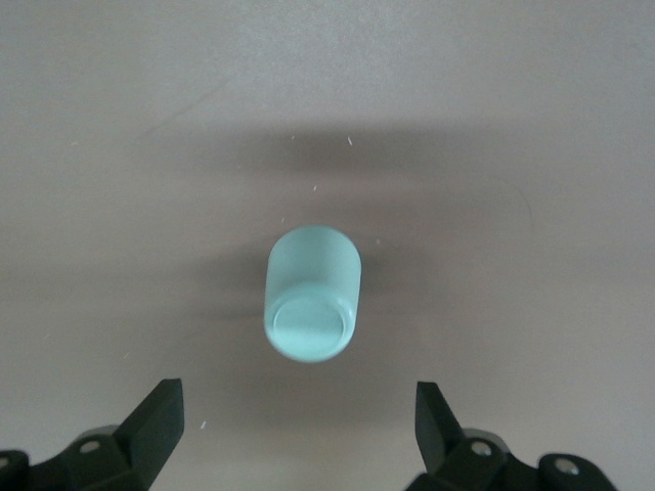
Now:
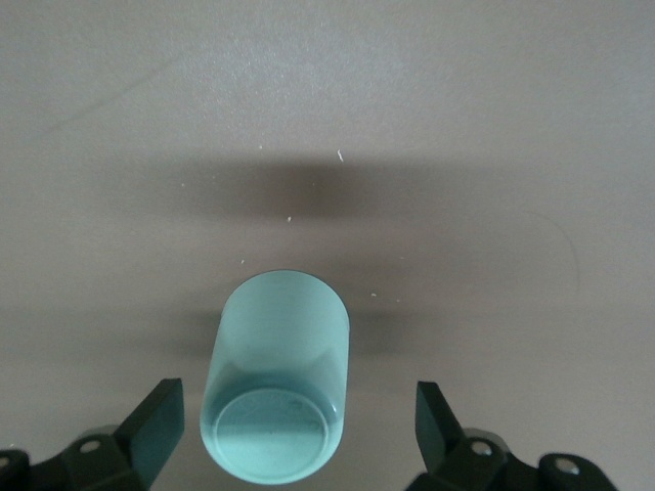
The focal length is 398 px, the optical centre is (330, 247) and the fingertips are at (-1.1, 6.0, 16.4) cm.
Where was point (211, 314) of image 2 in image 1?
[260, 260]
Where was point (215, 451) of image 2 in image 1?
[274, 337]
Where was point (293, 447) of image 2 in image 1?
[323, 335]
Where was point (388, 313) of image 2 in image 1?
[391, 257]
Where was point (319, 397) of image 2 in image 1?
[339, 303]
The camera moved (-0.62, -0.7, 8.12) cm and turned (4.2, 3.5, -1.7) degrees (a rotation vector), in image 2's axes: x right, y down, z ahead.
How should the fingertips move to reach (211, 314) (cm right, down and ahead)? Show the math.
In image 1: (260, 260)
Lens distortion: small
Corrected for the turn = (260, 260) rotated by (-4.2, -3.5, 1.7) degrees = (233, 287)
Parallax in y = 287 - 314 = -27 px
Pixels from centre = 287 - 247 = 40 px
Depth = (focal length * move down - pixels from centre * move ahead) / parallax = (398 * (-0.7) - 40 * 8.12) / (-27) = (-278.6 - 324.8) / (-27) = -603.4 / (-27) = 22.3 cm
Right of the camera = (x - centre x) * depth / focal length = (211 - 330) * 22.3 / 398 = -6.7 cm
Down from the camera = (y - centre y) * depth / focal length = (314 - 247) * 22.3 / 398 = 3.8 cm
Offset = (right, down, depth) - fingertips = (-6.7, 3.8, 22.3) - (-1.1, 6.0, 16.4) = (-5.6, -2.2, 5.9) cm
Between the fingers? no
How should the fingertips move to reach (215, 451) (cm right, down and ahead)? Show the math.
In image 1: (274, 337)
Lens distortion: small
Corrected for the turn = (274, 337) rotated by (-4.2, -3.5, 1.7) degrees = (244, 367)
Parallax in y = 367 - 451 = -84 px
Pixels from centre = 367 - 247 = 120 px
Depth = (focal length * move down - pixels from centre * move ahead) / parallax = (398 * (-0.7) - 120 * 8.12) / (-84) = (-278.6 - 974.4) / (-84) = -1253 / (-84) = 14.9 cm
Right of the camera: about -4.3 cm
Down from the camera: about 7.8 cm
Offset = (right, down, depth) - fingertips = (-4.3, 7.8, 14.9) - (-1.1, 6.0, 16.4) = (-3.2, 1.8, -1.5) cm
Between the fingers? maybe
